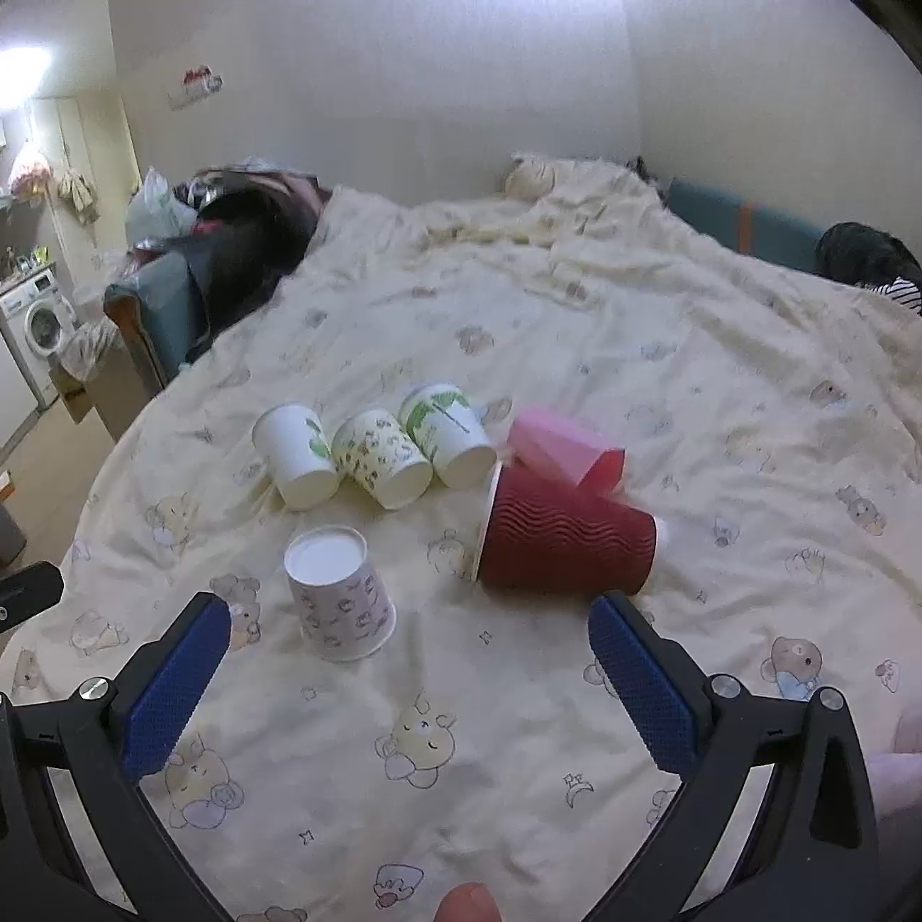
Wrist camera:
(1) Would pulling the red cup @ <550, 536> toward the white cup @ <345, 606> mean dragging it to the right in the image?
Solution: No.
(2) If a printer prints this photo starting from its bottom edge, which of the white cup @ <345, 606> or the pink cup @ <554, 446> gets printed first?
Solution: The white cup.
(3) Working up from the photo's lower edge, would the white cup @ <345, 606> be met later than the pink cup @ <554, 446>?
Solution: No.
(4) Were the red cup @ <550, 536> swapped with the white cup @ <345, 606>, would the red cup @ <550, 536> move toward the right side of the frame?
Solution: No.
